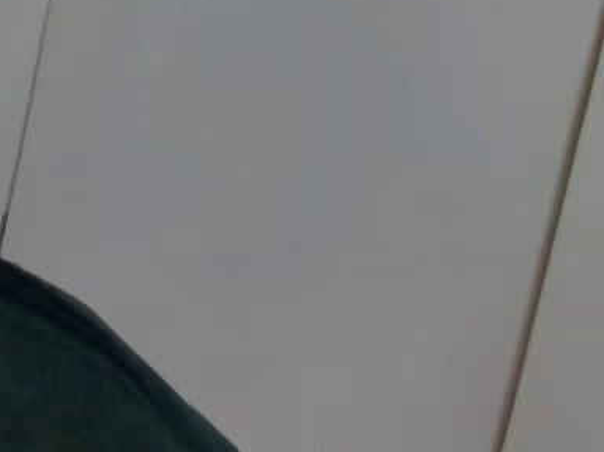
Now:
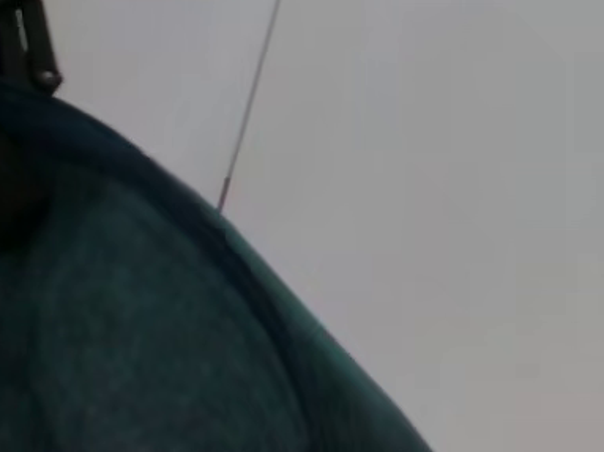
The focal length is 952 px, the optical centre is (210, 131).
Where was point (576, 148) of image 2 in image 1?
[317, 167]
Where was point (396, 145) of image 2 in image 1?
[158, 176]
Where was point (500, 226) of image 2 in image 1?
[257, 249]
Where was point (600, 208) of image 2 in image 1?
[341, 224]
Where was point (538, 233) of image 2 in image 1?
[290, 254]
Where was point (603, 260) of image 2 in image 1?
[348, 275]
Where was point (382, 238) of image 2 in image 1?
[151, 271]
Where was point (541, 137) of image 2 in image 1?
[286, 159]
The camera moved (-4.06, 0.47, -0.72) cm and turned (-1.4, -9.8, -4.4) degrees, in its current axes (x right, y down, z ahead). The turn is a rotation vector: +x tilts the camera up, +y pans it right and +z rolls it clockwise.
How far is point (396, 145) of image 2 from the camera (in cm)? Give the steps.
Same point in image 1: (158, 176)
Lens distortion: small
Corrected for the turn = (158, 176) rotated by (1.4, 9.8, 4.4) degrees = (319, 155)
Shift in x = 319 - 396 = -77 px
Pixels from centre = 319 - 210 = 109 px
Depth = (focal length * move right - pixels from centre * move ahead) / shift = (952 * (-4.06) - 109 * (-0.72)) / (-77) = (-3865.12 - (-78.48)) / (-77) = -3786.64 / (-77) = 49.2 cm
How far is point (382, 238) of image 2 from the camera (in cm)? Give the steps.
Same point in image 1: (151, 271)
Lens distortion: small
Corrected for the turn = (151, 271) rotated by (1.4, 9.8, 4.4) degrees = (304, 249)
Shift in x = 304 - 382 = -78 px
Pixels from centre = 304 - 210 = 94 px
Depth = (focal length * move right - pixels from centre * move ahead) / shift = (952 * (-4.06) - 94 * (-0.72)) / (-78) = (-3865.12 - (-67.68)) / (-78) = -3797.44 / (-78) = 48.7 cm
